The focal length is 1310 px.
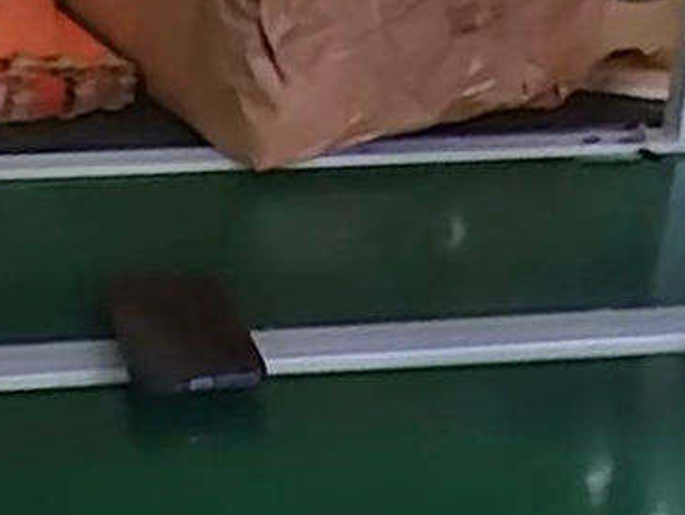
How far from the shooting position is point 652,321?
0.905 meters

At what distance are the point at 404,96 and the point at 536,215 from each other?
15.6 centimetres

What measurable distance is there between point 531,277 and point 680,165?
17.1 centimetres

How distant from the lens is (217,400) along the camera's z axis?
737 mm

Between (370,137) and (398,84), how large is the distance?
51 millimetres

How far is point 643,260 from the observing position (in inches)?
46.59

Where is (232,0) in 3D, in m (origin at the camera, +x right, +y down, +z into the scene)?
(-0.085, -0.196, 1.009)

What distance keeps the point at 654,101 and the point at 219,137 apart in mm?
416

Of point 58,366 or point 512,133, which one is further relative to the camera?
point 512,133

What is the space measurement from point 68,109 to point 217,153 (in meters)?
0.172

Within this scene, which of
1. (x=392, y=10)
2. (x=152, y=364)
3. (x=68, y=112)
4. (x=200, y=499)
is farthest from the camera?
(x=68, y=112)

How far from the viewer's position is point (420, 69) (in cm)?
110.1

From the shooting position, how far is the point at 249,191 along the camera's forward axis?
1089 millimetres

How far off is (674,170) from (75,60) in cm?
54.7

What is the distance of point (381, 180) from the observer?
1098mm

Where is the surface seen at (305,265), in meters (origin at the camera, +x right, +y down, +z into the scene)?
(-0.031, 0.007, 1.103)

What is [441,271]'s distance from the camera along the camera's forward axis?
112.2 cm

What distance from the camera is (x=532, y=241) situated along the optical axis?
1.141 metres

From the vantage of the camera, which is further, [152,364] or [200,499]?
[152,364]

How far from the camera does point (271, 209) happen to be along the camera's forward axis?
1.090m

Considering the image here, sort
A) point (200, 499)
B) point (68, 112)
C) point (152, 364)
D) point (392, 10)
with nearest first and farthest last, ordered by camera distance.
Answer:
point (200, 499) → point (152, 364) → point (392, 10) → point (68, 112)

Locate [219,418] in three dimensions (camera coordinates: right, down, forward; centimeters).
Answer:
(-7.0, 9.2, 73.8)

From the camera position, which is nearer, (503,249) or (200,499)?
(200,499)
